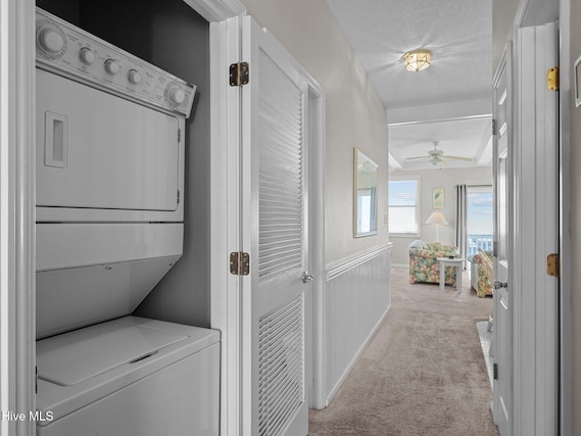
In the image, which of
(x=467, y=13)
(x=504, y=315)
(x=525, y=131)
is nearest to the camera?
(x=525, y=131)

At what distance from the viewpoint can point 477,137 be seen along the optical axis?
6.59 metres

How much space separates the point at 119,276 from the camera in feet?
4.71

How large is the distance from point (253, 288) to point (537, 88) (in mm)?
1319

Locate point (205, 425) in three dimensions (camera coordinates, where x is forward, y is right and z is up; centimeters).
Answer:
(141, -30, -74)

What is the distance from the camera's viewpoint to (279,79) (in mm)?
1793

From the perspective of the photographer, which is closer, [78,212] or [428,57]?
[78,212]

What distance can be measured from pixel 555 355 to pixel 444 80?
309 centimetres

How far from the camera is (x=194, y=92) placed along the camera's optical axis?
153 cm

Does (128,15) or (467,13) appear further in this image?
(467,13)

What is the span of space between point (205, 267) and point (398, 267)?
8760mm

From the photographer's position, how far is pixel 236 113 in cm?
149

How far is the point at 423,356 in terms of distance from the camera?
3379 mm

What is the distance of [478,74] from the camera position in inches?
147

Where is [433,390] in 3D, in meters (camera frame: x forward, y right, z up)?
(2.72, 0.97, -1.17)

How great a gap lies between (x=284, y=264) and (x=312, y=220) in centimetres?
63

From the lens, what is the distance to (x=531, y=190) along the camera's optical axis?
151 centimetres

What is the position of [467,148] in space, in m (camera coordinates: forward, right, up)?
(7.59, 3.36, 1.32)

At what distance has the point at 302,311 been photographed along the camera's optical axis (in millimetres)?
2114

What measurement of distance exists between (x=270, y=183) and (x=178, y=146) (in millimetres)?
412

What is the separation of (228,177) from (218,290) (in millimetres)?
435

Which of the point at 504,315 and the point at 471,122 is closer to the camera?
the point at 504,315

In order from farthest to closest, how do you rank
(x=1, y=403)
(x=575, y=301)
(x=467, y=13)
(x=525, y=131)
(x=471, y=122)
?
(x=471, y=122), (x=467, y=13), (x=525, y=131), (x=575, y=301), (x=1, y=403)
